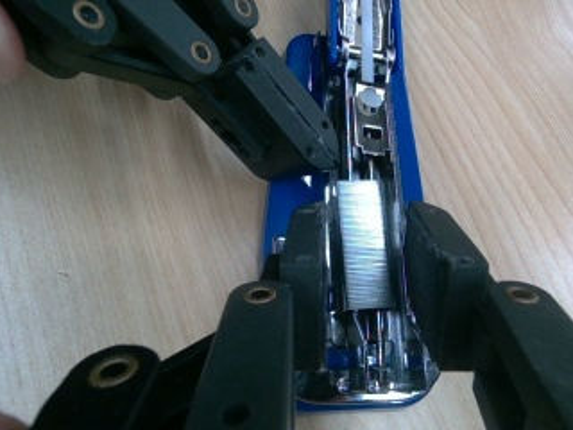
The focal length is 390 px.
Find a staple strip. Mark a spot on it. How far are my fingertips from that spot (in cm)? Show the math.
Where the fingertips would meet: at (366, 237), depth ≈ 11.2 cm
Staple strip: at (364, 246), depth ≈ 9.0 cm
Forward = object depth - fingertip depth = 9.0 - 11.2 = -2.2 cm
Right of the fingertips ≈ -0.2 cm
Down from the fingertips ≈ 0.1 cm
Total distance = sqrt(forward^2 + right^2 + down^2) = sqrt((-2.2)^2 + (-0.2)^2 + 0.1^2) = 2.2 cm
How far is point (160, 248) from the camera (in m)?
0.122
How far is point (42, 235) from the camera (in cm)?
11.4
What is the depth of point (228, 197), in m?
0.133
